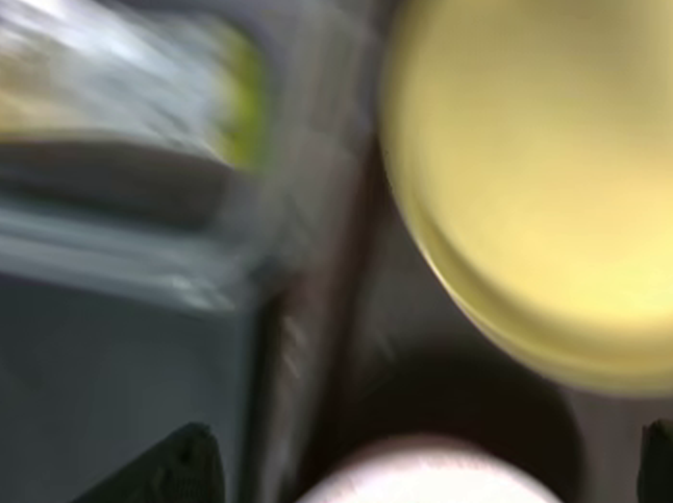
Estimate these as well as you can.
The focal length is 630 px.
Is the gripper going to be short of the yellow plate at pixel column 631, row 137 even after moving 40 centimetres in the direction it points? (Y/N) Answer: N
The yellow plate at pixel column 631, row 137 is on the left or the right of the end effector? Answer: right
